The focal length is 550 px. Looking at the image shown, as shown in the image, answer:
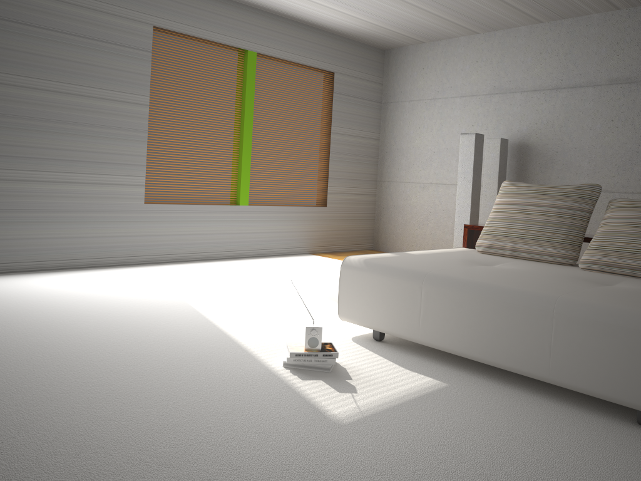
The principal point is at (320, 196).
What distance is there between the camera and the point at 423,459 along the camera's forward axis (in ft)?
6.76

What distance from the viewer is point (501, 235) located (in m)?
4.27

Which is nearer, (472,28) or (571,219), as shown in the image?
(571,219)

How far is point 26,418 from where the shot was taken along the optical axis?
221cm

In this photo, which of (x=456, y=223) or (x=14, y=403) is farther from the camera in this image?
(x=456, y=223)

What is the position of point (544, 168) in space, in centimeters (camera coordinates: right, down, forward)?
(275, -34, 680)

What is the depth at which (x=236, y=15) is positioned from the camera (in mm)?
6718

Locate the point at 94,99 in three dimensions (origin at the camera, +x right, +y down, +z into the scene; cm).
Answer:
(-229, -98, 560)

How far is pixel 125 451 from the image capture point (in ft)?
6.52

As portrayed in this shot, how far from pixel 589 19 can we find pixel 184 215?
5.24m

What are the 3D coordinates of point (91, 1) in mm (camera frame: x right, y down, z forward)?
(-2284, -1942, 5524)

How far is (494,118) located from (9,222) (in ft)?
18.9

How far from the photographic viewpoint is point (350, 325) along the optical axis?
3962mm

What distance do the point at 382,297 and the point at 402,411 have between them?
1018 millimetres

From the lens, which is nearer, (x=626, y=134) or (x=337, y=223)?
(x=626, y=134)

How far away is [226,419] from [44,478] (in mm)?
719

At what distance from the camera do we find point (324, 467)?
77.1 inches

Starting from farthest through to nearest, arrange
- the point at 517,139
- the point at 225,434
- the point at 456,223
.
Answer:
1. the point at 517,139
2. the point at 456,223
3. the point at 225,434

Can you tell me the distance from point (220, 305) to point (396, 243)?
4.50m

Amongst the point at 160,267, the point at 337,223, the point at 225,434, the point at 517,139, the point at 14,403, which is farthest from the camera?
the point at 337,223

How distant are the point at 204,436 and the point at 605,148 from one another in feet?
18.8

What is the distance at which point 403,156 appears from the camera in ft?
27.4

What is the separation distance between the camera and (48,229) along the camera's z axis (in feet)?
17.6
